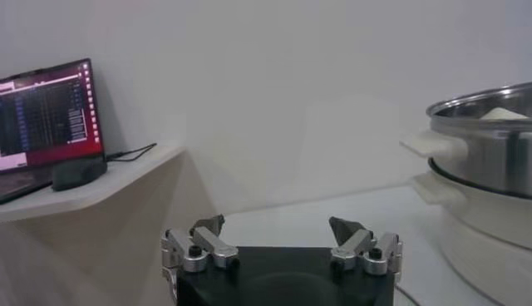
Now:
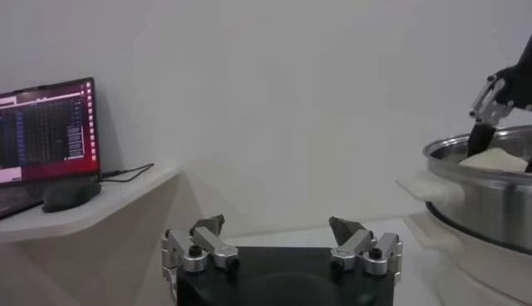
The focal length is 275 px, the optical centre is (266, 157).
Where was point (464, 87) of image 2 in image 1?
[466, 51]
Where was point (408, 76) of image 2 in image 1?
[409, 41]
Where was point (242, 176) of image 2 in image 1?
[245, 151]
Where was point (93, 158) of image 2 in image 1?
[96, 140]
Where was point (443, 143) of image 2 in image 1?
[445, 104]
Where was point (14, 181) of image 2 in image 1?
[20, 167]
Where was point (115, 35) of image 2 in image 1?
[108, 13]
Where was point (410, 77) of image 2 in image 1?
[411, 43]
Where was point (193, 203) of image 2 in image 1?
[198, 180]
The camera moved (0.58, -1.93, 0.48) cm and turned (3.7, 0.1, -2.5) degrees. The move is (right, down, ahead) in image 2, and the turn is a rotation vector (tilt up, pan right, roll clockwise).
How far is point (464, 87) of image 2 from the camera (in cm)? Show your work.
In image 1: (466, 51)
Lens distortion: small
Without the rotation = (466, 51) rotated by (-3.7, -0.1, 2.5) degrees = (465, 80)
Parallax in y = 80 − 87 = -7 px, too small to triangulate
Depth ≈ 57.8 cm
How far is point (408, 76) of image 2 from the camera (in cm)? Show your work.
In image 1: (409, 41)
Lens distortion: small
Without the rotation = (409, 41) rotated by (-3.7, -0.1, 2.5) degrees = (409, 68)
Parallax in y = 68 − 76 = -8 px, too small to triangulate
Depth ≈ 58.7 cm
